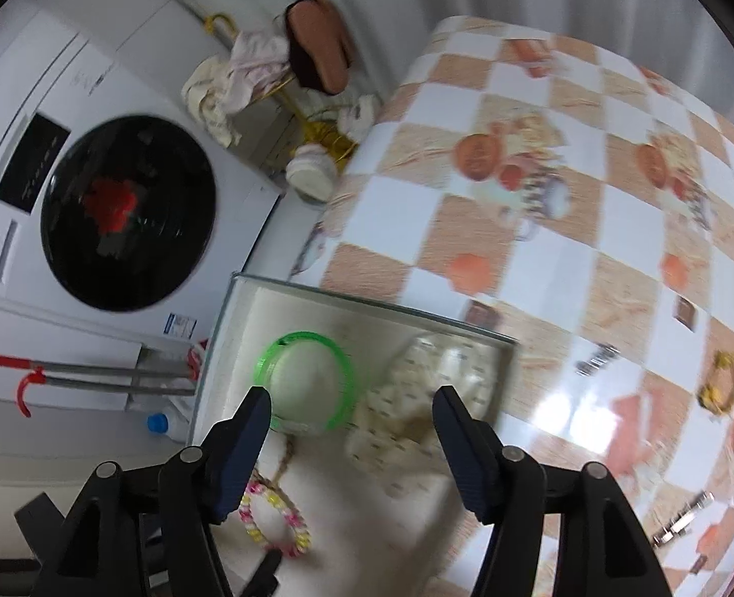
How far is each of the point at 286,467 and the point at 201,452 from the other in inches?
6.57

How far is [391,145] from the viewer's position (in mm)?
258

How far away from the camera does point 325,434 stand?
20.8 centimetres

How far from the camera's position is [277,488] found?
20.5 cm

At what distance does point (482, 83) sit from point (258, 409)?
337 mm

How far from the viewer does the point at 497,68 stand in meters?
0.248

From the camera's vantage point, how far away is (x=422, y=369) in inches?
6.94

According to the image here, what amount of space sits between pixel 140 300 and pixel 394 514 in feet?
2.626

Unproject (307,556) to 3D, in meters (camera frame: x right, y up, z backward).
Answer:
(-0.045, -0.208, -0.185)

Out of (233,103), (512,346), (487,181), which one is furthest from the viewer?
(233,103)

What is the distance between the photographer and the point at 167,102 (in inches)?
20.95

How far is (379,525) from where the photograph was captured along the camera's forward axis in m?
0.178

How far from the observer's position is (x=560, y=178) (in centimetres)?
20.3

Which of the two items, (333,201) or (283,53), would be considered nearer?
(333,201)

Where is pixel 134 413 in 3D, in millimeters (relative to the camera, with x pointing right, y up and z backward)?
(-728, -353, -729)

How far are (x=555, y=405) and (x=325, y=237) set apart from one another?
0.713 ft

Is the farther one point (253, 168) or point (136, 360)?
point (253, 168)
